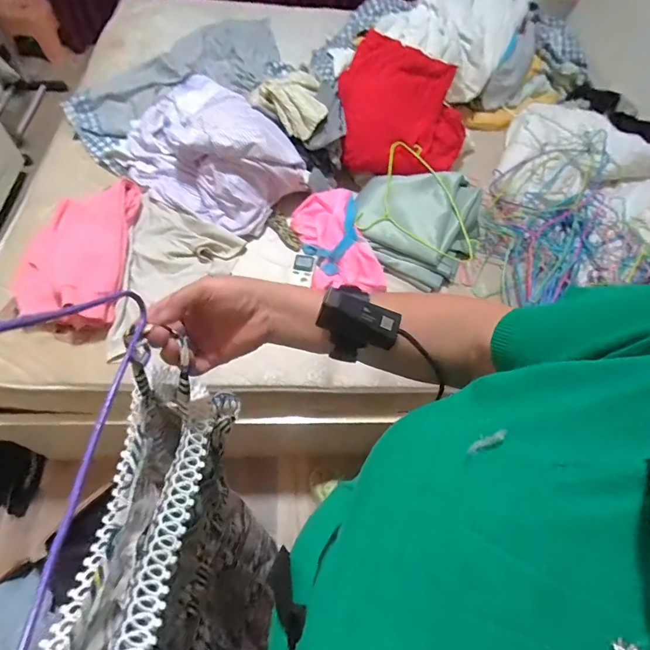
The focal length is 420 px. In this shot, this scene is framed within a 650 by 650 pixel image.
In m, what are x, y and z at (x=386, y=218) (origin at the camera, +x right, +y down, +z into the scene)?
(0.171, -0.296, 1.169)

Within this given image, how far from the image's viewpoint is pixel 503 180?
4.007 ft

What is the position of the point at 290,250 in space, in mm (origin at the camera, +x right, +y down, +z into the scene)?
(-96, -207, 1168)

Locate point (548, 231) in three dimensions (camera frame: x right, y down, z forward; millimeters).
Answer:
(644, -271, 1216)

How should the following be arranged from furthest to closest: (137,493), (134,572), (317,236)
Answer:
(317,236), (137,493), (134,572)

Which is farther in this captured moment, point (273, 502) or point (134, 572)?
point (273, 502)

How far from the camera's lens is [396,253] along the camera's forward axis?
1.129 meters

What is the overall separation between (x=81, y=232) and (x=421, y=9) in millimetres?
1286

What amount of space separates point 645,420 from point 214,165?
1.133 metres

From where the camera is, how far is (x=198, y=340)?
40.6 cm

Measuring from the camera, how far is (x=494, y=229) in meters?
1.217

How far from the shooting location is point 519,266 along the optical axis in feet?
3.963

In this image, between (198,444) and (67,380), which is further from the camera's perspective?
(67,380)

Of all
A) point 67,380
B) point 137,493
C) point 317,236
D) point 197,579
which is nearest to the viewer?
point 137,493

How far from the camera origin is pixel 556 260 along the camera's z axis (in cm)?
118.8

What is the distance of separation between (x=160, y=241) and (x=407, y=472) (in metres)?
1.006

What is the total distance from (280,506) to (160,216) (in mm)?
915

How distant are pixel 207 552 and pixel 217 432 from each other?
0.535 feet

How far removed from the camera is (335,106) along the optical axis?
1187 millimetres

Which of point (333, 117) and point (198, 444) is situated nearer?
point (198, 444)

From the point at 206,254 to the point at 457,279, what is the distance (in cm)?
68.2

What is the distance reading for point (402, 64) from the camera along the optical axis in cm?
126.3

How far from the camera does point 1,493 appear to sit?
3.960 feet
